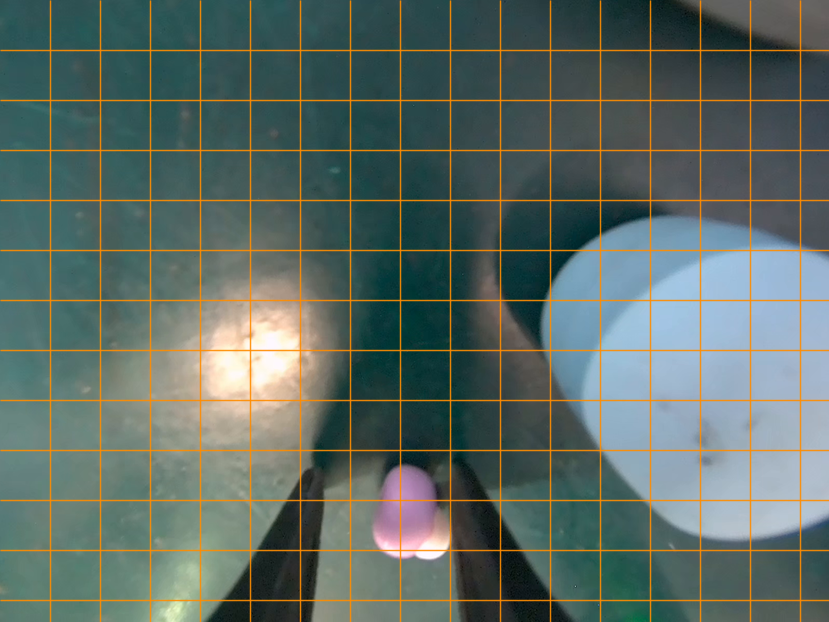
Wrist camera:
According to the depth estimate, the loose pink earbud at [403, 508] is 9 cm from the camera.
